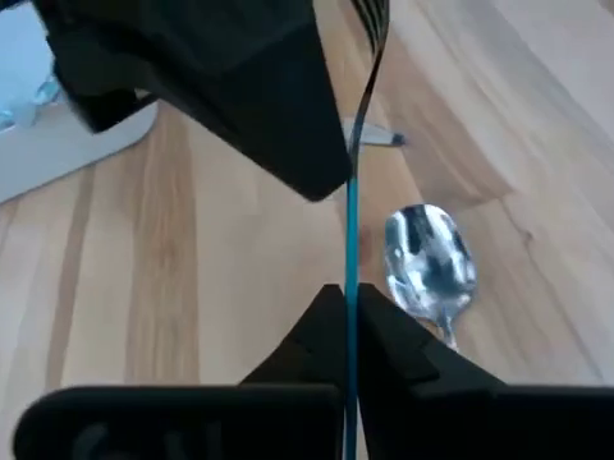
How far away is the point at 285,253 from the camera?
0.221 metres

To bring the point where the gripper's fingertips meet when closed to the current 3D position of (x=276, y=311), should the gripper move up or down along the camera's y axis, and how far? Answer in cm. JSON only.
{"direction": "down", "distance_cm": 2.2}

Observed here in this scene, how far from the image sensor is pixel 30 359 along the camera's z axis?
25.0 cm

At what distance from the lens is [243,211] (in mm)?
248

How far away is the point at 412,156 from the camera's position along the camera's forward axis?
0.224 meters

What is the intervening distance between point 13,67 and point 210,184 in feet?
0.814

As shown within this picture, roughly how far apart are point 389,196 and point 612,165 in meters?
0.100

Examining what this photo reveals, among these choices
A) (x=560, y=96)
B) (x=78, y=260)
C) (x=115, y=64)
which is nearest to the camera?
(x=115, y=64)

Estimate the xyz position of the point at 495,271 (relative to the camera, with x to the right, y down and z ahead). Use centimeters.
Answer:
(8.1, 1.8, 17.6)

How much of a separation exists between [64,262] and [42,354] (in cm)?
6.5

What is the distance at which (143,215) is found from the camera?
0.281 metres

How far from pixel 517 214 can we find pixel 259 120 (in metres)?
0.144

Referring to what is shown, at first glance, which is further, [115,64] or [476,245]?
[476,245]

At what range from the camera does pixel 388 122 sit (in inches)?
9.58

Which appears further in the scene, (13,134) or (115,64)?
(13,134)

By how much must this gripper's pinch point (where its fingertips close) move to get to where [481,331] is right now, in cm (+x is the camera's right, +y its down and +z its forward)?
(5.9, 2.2, 5.7)

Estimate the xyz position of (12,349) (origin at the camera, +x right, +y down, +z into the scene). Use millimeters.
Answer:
(-186, 75, 260)

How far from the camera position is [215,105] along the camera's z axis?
94 millimetres

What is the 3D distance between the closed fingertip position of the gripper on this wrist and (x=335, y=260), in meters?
0.099

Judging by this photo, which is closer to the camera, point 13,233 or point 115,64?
point 115,64

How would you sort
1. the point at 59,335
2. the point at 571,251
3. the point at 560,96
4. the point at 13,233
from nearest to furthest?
the point at 571,251, the point at 560,96, the point at 59,335, the point at 13,233

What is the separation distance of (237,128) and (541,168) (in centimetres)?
16.0

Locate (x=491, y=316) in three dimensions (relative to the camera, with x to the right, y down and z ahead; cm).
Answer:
(7.5, 3.5, 16.8)

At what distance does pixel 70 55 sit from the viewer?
0.358ft

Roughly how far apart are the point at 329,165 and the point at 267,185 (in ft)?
0.517

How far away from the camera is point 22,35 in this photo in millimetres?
350

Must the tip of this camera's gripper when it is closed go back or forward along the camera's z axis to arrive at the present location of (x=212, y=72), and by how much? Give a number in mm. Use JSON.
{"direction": "back", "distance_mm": 26}
